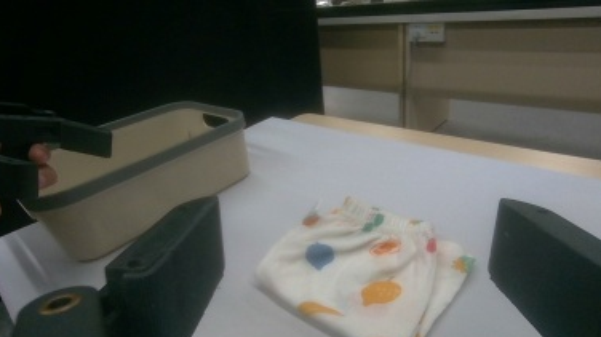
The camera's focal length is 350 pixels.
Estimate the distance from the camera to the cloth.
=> 12.2 in.
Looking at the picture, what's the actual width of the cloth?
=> 6.0 in.
